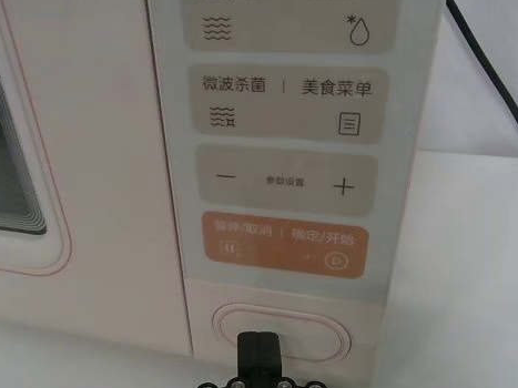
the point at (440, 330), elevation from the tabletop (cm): 0.0
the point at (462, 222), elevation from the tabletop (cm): 0.0
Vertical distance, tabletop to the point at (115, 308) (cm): 3.7
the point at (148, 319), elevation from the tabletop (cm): 3.3
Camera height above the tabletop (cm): 18.4
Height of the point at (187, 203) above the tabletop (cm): 9.9
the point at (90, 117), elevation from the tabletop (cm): 13.1
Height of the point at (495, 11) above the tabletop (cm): 12.4
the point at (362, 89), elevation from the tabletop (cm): 14.4
